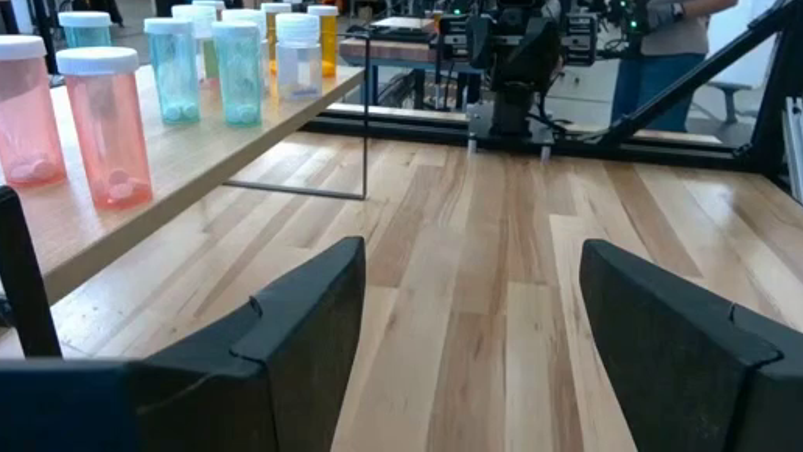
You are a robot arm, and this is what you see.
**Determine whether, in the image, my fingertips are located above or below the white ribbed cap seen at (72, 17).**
below

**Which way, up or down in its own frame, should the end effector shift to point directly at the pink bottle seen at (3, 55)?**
up

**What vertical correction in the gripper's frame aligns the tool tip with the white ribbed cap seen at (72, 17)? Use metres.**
0.042 up

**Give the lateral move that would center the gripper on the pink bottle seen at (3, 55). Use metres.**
0.186 to the left

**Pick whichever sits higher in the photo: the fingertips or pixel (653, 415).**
the fingertips

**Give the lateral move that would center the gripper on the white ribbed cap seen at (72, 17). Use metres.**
0.233 to the left

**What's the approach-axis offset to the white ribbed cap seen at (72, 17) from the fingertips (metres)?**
0.221

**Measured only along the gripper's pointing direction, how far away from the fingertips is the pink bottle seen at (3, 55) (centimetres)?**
10.9

